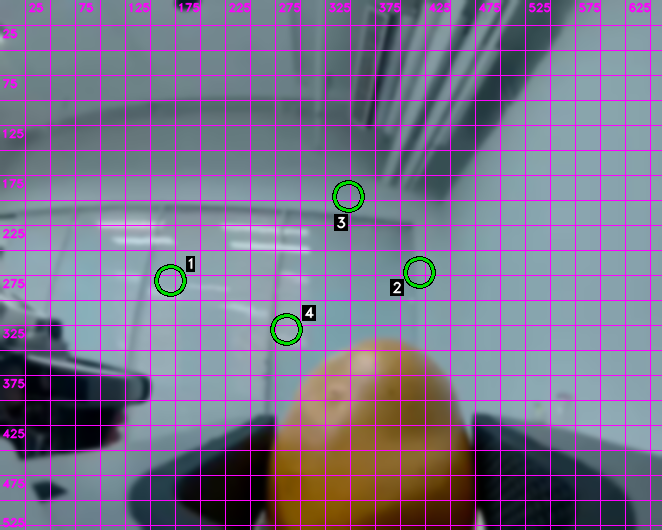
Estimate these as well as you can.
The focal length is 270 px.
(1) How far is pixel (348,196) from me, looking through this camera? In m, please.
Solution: roughly 2.42m
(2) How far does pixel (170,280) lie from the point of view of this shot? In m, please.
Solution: roughly 2.12m
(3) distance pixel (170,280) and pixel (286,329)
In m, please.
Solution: roughly 1.07m
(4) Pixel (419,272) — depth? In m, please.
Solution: roughly 2.16m
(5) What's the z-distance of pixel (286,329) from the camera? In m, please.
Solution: roughly 2.00m
